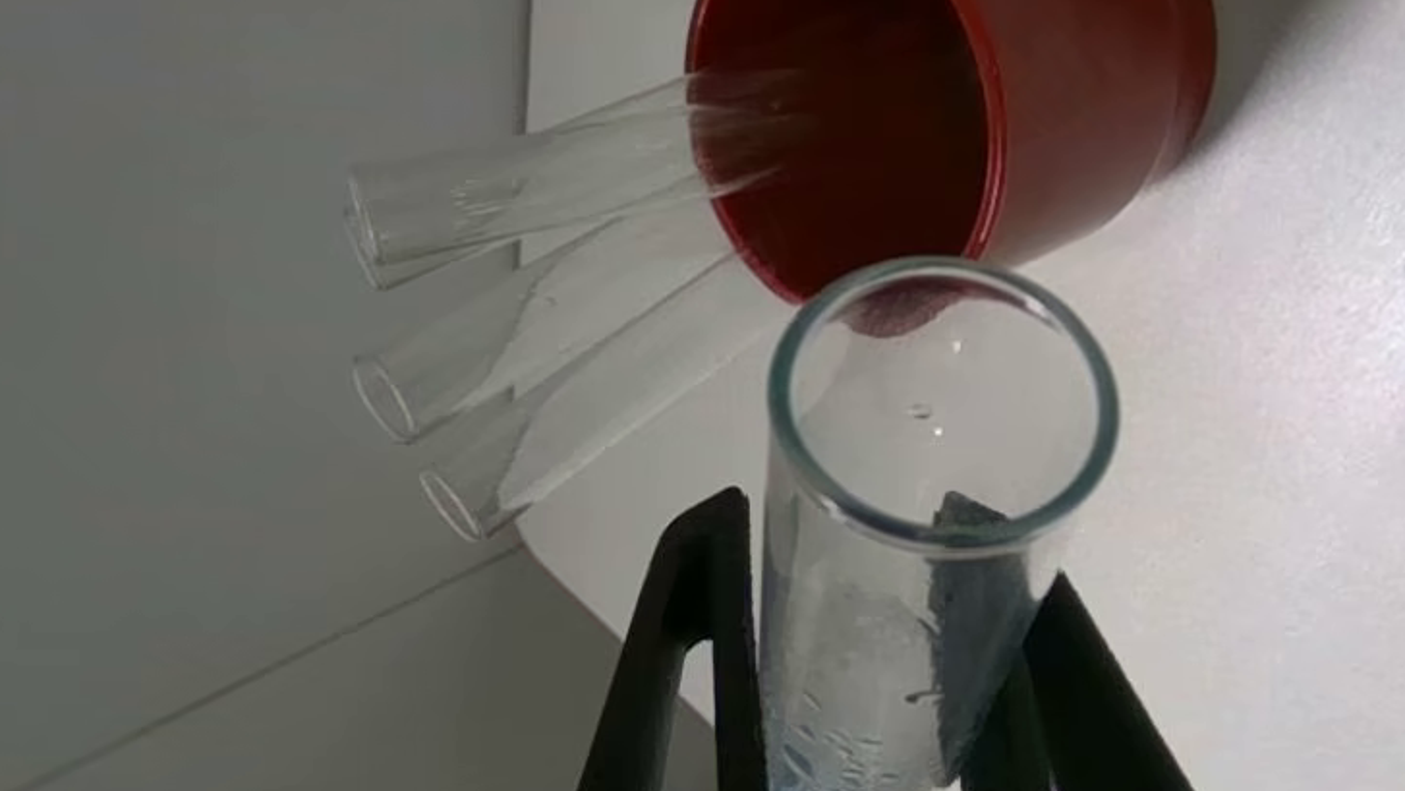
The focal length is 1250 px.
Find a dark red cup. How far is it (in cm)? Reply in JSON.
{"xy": [978, 22], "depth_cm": 20.7}
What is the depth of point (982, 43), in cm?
20.8
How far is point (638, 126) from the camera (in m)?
0.259
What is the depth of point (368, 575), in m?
0.565
